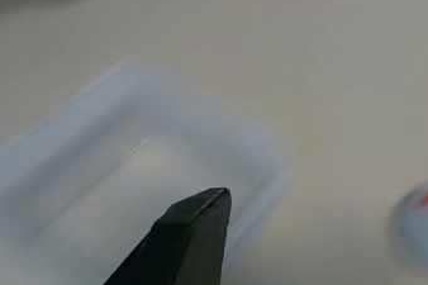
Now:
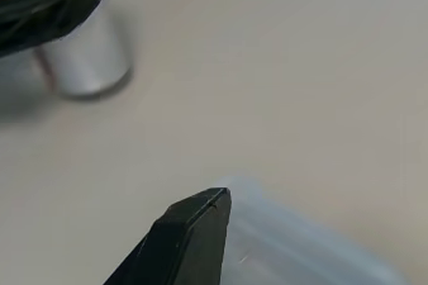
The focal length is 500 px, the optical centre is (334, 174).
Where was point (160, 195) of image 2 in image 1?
[76, 111]
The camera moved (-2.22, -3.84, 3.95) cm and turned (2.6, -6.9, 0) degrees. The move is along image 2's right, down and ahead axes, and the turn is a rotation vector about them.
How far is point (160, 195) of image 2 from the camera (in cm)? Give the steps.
Match in image 1: (76, 111)
Lens distortion: small
With the camera's turn undone = (76, 111) rotated by (-2.6, 6.9, 0) degrees = (149, 137)
Shift in y = 137 − 195 = -58 px
Pixels from centre = 137 − 174 = -37 px
Depth = (focal length × move down − pixels from centre × move ahead) / shift = (500 × (-3.84) − (-37) × 3.95) / (-58) = (-1920 − (-146.15)) / (-58) = -1773.85 / (-58) = 30.6 cm
